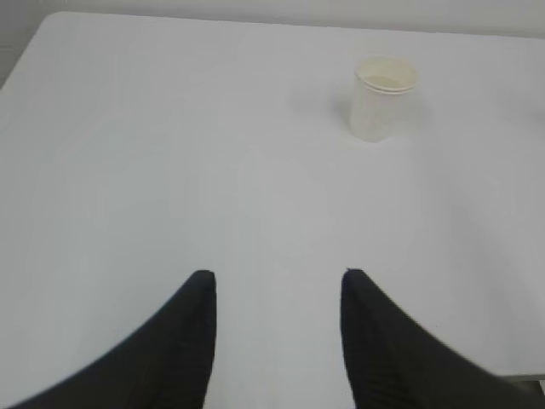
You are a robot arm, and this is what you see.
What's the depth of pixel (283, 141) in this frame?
522 mm.
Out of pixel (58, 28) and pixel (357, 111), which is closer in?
Pixel (357, 111).
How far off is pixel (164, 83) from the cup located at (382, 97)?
295 mm.
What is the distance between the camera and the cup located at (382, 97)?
478 mm.
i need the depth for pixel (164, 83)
579 mm.
